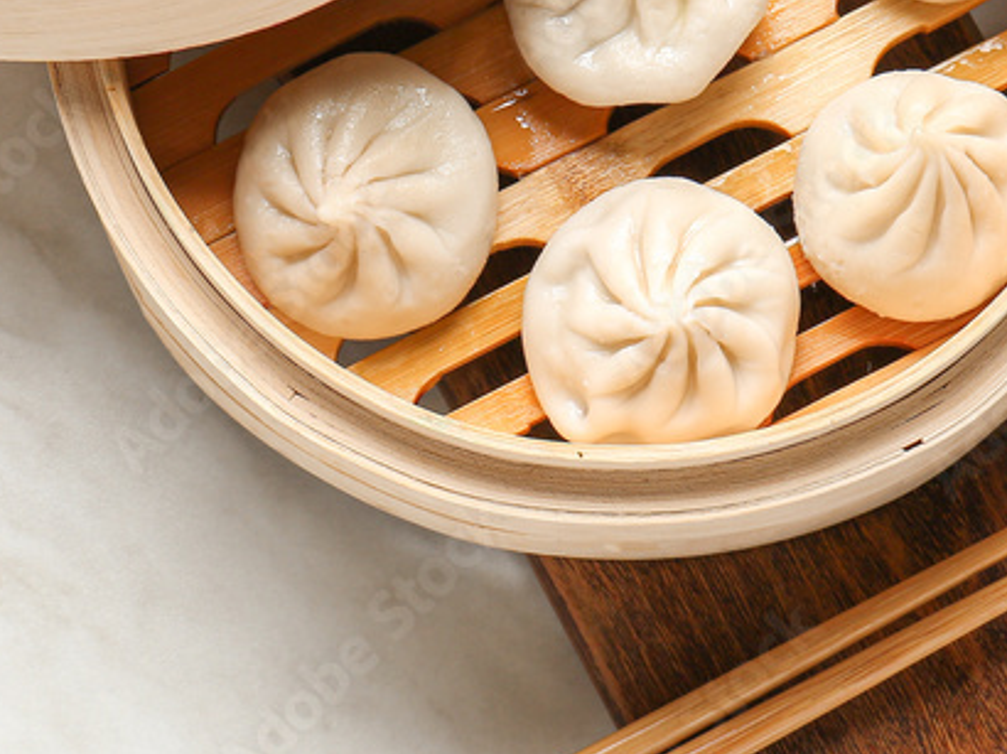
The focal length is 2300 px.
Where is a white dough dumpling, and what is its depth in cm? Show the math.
Position in the image: (367, 197)
Edge pixels: (349, 337), (379, 52)
Size in the image = √((379 - 349)² + (337 - 52)²) = 287 px
Actual size ≈ 4.8 cm
Distance = focal length × actual size / size in the image = 2300 × 4.8 / 287 = 38.5 cm
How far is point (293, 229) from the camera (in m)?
0.381
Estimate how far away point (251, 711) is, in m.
0.433
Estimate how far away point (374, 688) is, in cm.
43.4
